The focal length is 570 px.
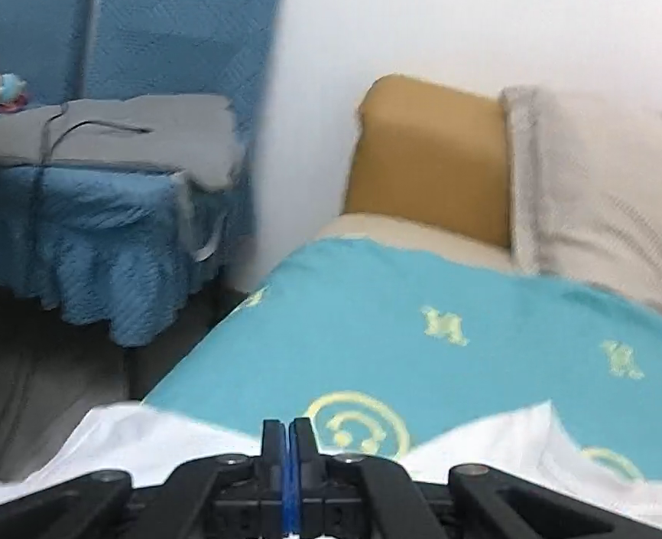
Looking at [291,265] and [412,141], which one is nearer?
[291,265]

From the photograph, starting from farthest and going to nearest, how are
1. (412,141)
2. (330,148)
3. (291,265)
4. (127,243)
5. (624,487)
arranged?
1. (330,148)
2. (412,141)
3. (127,243)
4. (291,265)
5. (624,487)

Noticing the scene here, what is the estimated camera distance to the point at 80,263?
0.732 m

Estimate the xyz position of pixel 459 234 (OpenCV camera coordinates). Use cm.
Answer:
(18.8, -5.2, 82.2)

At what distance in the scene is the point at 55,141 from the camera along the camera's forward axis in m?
0.721

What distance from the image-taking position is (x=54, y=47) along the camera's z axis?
1.006 m

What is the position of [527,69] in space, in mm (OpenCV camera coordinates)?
(334, -337, 881)

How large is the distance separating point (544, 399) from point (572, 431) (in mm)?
42

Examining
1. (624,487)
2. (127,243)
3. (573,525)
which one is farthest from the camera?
(127,243)

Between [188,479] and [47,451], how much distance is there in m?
0.826

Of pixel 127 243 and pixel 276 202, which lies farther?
pixel 276 202

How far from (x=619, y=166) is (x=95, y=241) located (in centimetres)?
73.0

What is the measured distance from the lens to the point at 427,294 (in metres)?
0.598

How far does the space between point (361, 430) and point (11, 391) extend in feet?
2.387

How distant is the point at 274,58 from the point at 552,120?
525 mm

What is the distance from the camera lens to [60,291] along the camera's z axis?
75.5cm

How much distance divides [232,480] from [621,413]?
1.582ft

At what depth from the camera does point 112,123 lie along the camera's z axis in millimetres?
808

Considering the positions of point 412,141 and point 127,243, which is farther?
point 412,141

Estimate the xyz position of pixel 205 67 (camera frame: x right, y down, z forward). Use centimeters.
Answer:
(-22.8, -37.7, 99.5)

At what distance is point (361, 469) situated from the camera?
9.3cm

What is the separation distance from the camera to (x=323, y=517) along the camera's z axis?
88 millimetres

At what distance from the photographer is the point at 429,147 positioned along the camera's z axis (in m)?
0.832
